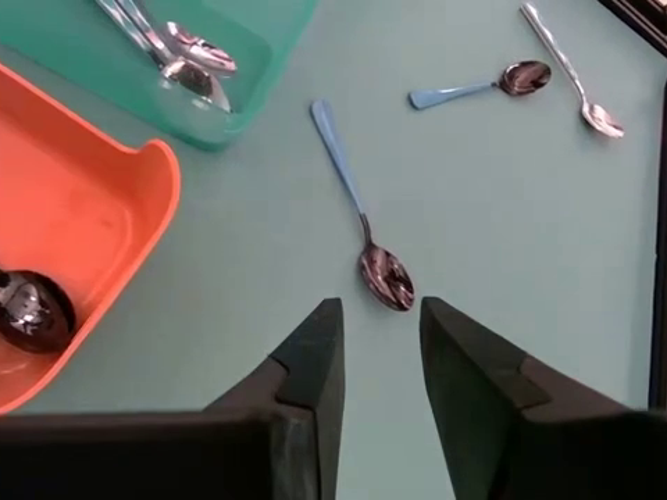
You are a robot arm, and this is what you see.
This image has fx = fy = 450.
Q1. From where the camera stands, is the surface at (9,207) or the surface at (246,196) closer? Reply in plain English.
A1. The surface at (9,207).

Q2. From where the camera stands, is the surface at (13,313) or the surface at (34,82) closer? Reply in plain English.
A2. The surface at (13,313).

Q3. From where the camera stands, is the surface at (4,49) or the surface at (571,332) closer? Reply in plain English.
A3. The surface at (4,49).

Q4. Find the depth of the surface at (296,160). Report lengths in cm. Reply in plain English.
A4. Somewhere near 33 centimeters.

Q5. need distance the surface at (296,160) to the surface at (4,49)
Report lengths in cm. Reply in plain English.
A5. I'd say 19 centimeters.

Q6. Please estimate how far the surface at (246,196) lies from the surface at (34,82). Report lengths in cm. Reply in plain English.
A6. ~14 centimeters

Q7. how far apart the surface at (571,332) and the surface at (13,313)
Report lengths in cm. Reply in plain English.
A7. About 41 centimeters, straight-line.

